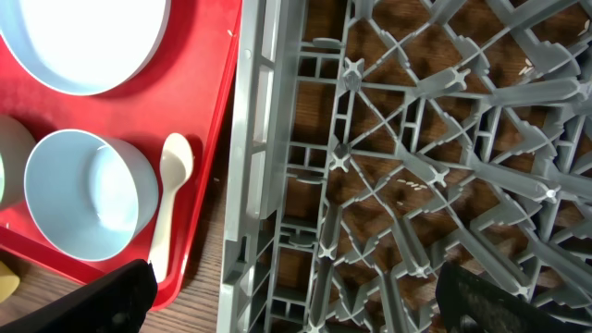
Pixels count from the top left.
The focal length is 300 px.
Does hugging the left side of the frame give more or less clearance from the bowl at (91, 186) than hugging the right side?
Less.

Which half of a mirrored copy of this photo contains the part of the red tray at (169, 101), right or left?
Right.

